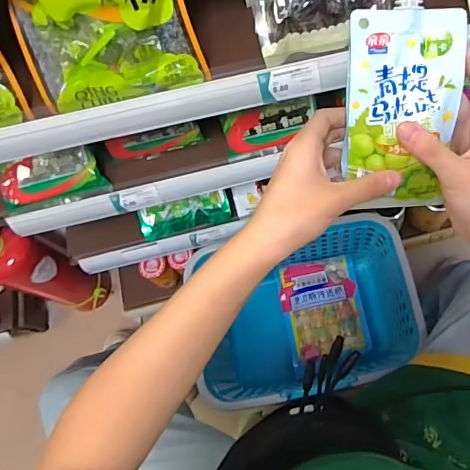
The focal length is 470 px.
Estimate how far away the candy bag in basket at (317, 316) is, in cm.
98.3
